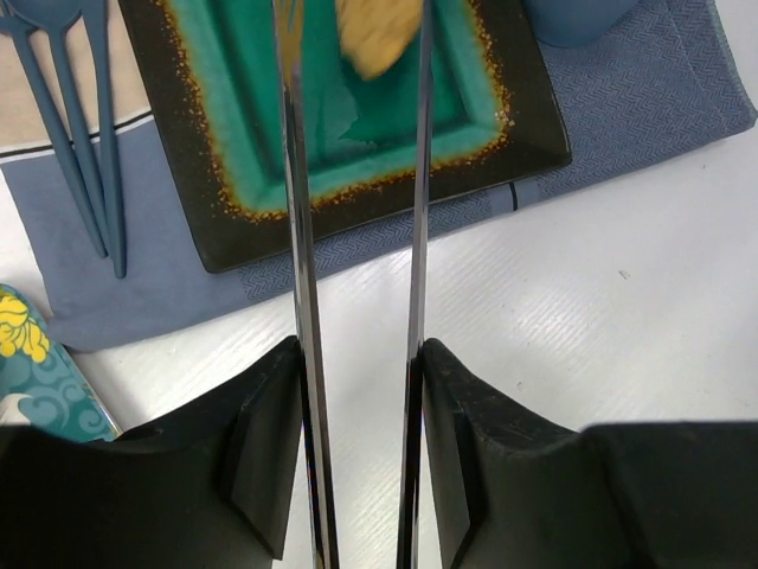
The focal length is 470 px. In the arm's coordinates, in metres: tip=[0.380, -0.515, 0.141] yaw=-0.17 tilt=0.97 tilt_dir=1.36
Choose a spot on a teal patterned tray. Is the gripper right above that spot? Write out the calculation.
Teal patterned tray: at (45, 394)
Where the gripper would land: (360, 335)
Error right in the image ≈ -0.175 m
Error up in the image ≈ -0.031 m
Image right, in the arm's axes = (cos(yaw), sin(yaw)) = (cos(-0.17), sin(-0.17)) = (0.986, -0.169)
Image up, in the arm's axes = (-sin(yaw), cos(yaw)) = (0.169, 0.986)
Move = error right * image right + error up * image up = -0.175 * (0.986, -0.169) + (-0.031) * (0.169, 0.986) = (-0.178, -0.001) m
Goal = tip + move = (0.380, -0.515) + (-0.178, -0.001) = (0.202, -0.516) m
Length of the move = sqrt((-0.178)^2 + (-0.001)^2) = 0.178 m
Lined up (within 0.02 m)? 0.178 >= 0.02, so no
